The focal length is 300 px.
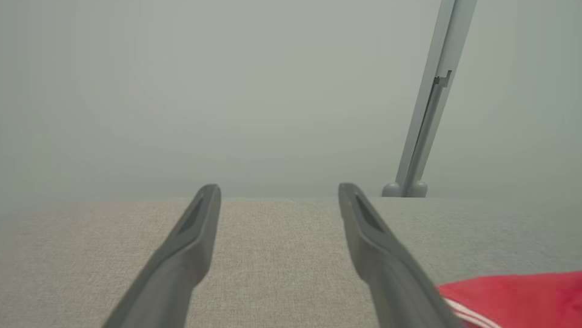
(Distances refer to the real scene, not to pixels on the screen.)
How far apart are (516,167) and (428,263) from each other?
2.141ft

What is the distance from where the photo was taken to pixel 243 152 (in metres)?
0.626

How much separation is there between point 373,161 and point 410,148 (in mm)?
95

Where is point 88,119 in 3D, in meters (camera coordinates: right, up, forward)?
(-0.388, 0.086, 0.549)

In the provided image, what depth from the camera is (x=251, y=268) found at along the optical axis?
25.7 cm

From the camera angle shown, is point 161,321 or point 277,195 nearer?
point 161,321

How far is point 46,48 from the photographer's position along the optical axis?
0.492 meters

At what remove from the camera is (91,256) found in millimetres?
262

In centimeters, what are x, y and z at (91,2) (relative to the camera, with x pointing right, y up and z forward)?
(-33.5, 27.2, 47.8)

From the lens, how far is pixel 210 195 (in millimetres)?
96

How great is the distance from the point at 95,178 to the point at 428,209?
24.52 inches

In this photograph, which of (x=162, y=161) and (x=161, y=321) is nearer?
(x=161, y=321)

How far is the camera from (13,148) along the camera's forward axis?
0.546m

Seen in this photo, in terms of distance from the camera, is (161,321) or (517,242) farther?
(517,242)

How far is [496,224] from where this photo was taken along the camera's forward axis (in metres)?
0.353

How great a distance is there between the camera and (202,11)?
513 millimetres

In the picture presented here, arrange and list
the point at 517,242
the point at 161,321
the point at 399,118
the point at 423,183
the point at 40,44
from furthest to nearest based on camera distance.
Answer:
the point at 423,183 > the point at 399,118 > the point at 40,44 > the point at 517,242 > the point at 161,321

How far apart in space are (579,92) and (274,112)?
2.355 feet

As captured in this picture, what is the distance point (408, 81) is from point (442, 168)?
0.247m

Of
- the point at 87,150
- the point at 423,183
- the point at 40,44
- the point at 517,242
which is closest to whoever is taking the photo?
the point at 517,242

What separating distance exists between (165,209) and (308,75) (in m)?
0.381

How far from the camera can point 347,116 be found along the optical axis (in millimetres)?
632

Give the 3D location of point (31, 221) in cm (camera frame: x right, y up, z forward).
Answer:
(-28.9, -6.4, 31.0)
